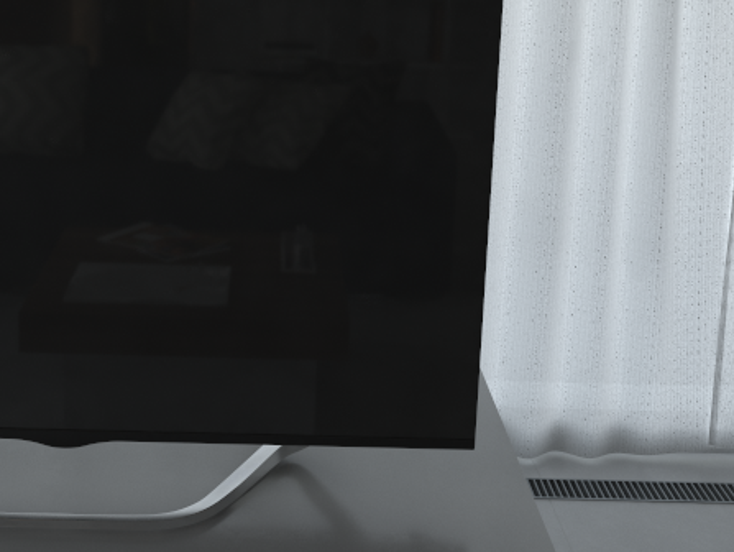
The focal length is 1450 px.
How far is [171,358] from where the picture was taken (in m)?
2.15

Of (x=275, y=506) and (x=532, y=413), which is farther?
(x=532, y=413)

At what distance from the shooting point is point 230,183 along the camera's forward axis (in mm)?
2074

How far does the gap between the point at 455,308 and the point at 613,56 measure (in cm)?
143

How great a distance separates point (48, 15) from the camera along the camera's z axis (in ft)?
6.52

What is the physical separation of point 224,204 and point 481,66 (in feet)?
1.37

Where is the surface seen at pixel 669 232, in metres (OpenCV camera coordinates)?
(0.72, -0.11, 3.53)

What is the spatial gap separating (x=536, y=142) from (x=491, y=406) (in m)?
1.01

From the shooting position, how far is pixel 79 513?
213cm

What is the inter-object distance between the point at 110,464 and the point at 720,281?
1818 millimetres

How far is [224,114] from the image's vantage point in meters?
2.05

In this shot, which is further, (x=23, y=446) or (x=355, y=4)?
(x=23, y=446)

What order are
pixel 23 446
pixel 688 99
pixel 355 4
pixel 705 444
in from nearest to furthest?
pixel 355 4 → pixel 23 446 → pixel 688 99 → pixel 705 444

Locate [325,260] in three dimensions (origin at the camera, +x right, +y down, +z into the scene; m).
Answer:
(-0.06, -0.02, 2.12)

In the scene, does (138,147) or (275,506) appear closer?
(138,147)

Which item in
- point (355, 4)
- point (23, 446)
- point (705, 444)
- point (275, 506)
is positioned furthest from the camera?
point (705, 444)

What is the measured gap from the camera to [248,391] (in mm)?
2166

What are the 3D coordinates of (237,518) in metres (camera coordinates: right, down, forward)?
(-0.19, 0.35, 2.14)

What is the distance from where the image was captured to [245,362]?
2.15m

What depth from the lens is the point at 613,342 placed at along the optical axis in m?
3.62

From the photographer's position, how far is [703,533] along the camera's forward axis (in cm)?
333

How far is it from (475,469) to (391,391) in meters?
0.26

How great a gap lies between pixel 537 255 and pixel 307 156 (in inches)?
59.9
